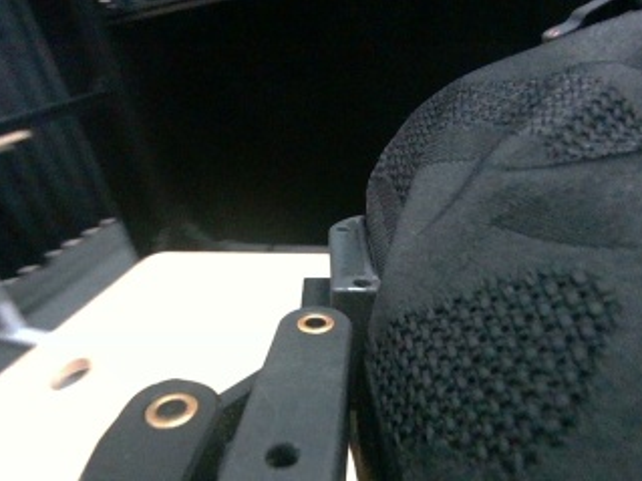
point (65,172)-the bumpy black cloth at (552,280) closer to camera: bumpy black cloth at (552,280)
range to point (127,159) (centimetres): 153.3
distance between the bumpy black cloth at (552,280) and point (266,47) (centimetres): 112.1
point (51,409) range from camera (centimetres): 41.8
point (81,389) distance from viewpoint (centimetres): 43.5
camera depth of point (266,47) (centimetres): 106.1
